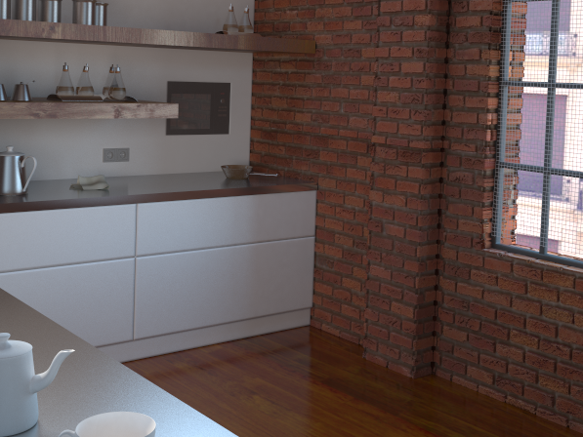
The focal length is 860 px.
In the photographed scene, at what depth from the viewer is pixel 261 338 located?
197 inches

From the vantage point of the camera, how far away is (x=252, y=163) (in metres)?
5.68

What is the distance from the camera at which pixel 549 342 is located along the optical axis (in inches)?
153

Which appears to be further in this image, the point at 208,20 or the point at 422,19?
the point at 208,20

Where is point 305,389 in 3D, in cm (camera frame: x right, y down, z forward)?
(7, 81, 424)

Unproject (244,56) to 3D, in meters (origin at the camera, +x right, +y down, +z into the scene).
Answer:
(-0.31, -1.05, 5.52)

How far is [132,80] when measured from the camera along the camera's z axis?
5.08 meters

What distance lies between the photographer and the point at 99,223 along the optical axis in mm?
4328

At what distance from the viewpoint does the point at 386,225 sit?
4477 millimetres

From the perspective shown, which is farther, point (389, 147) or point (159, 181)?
point (159, 181)

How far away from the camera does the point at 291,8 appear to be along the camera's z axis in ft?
17.1

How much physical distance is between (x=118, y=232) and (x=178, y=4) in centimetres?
158

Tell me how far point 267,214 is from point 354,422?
4.82 feet

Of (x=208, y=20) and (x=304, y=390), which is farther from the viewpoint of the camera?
(x=208, y=20)

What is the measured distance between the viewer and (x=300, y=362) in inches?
182

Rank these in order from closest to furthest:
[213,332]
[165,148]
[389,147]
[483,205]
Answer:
[483,205], [389,147], [213,332], [165,148]

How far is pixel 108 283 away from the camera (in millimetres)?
4412

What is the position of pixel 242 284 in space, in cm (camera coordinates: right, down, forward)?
(-27, 36, 491)

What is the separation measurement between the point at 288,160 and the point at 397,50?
4.19ft

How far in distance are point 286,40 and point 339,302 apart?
1552mm

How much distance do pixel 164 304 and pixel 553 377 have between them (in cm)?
199

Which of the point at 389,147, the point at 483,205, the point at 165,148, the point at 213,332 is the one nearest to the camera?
the point at 483,205

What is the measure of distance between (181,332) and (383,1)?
81.2 inches
